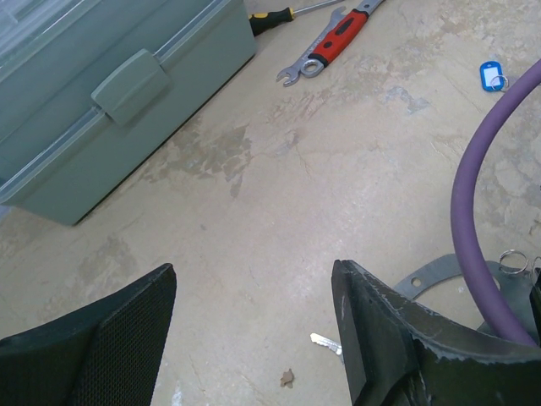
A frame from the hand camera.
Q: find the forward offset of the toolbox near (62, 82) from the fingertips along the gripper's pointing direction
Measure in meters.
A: 0.302
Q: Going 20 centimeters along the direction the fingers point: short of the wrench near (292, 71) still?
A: Yes
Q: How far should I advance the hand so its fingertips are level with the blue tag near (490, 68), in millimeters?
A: 330
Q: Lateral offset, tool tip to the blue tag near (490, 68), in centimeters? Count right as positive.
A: 26.2
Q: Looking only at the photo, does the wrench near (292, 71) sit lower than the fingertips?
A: No
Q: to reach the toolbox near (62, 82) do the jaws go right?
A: No
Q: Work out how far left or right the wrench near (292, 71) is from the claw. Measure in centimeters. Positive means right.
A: 2.8
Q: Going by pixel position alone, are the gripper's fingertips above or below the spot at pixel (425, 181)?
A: Below
